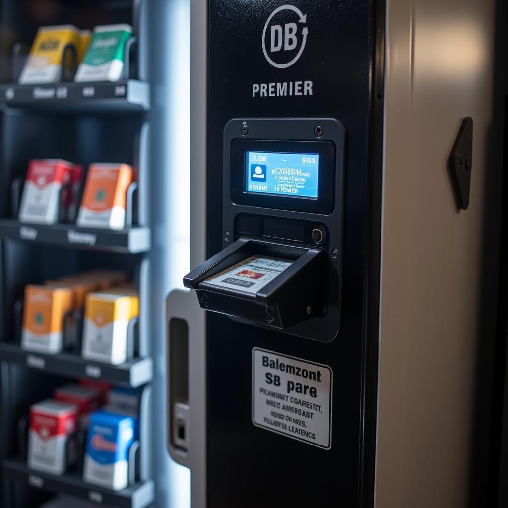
End to end, the yellow cigarette pack @ (106, 327) spans about 94 mm.
A grasp on the warning sticker @ (292, 397) requires a jaw opening of about 82 mm.
The width of the yellow cigarette pack @ (106, 327) is 60 mm.
A ruler laid along the dispensing tray would read about 120 mm.
